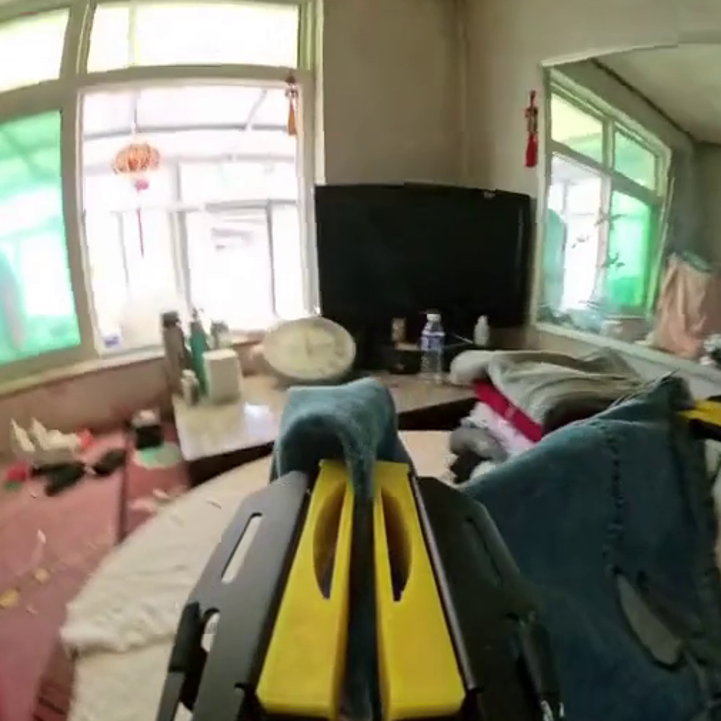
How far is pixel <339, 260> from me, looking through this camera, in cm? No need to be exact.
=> 157 centimetres.
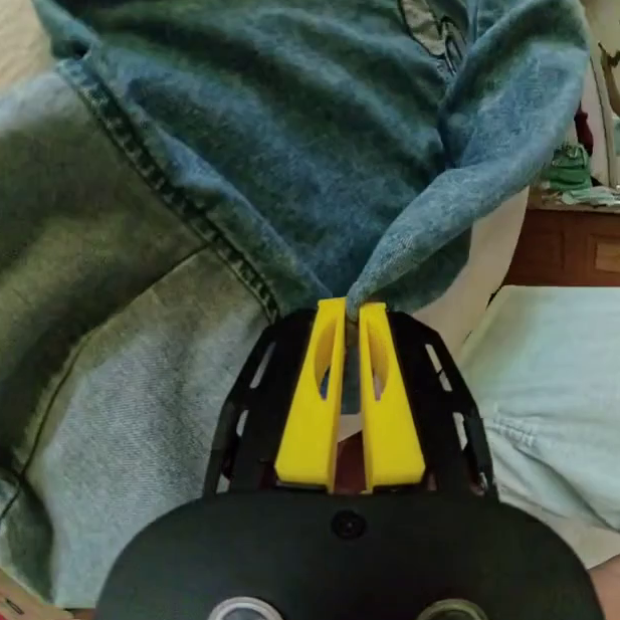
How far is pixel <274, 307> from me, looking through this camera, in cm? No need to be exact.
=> 16 centimetres.
